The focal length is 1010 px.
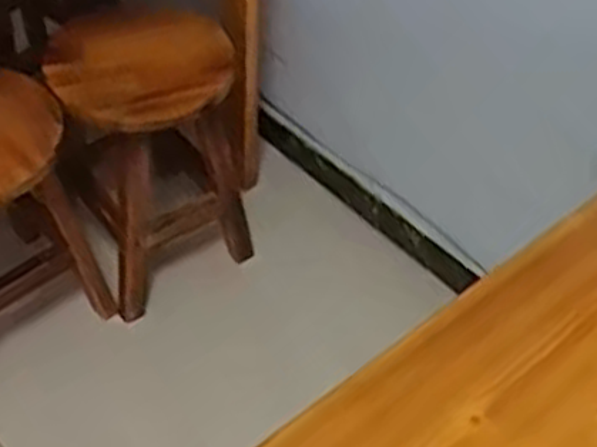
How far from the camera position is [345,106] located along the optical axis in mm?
1847

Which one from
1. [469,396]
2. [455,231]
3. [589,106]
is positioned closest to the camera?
[469,396]

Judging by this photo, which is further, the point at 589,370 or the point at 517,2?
the point at 517,2

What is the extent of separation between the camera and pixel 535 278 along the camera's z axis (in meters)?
0.885

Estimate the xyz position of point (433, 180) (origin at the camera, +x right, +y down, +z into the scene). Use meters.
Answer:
(0.237, -0.077, 1.781)

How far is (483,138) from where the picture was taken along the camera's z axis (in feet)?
5.659

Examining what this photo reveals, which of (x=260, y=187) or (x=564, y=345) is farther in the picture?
(x=260, y=187)

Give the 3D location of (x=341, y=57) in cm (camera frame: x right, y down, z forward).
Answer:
(7.6, -29.7, 180.6)

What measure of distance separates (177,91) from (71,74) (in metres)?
0.159

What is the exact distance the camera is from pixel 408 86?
1.774m

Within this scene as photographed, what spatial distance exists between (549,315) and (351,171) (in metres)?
1.012

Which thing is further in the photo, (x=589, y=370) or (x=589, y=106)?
(x=589, y=106)

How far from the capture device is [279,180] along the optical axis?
189.1 cm

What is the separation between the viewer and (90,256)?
1591 millimetres

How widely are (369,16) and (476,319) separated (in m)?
1.009

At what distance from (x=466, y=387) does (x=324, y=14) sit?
1.096 meters

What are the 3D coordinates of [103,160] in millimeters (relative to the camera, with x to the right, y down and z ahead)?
(-330, -107, 1699)

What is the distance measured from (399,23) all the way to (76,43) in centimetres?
56.0

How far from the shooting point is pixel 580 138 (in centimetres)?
159.7

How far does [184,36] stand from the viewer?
1.471 metres

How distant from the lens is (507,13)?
1640 mm

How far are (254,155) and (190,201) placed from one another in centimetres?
27.3

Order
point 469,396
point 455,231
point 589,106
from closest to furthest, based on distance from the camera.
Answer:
1. point 469,396
2. point 589,106
3. point 455,231
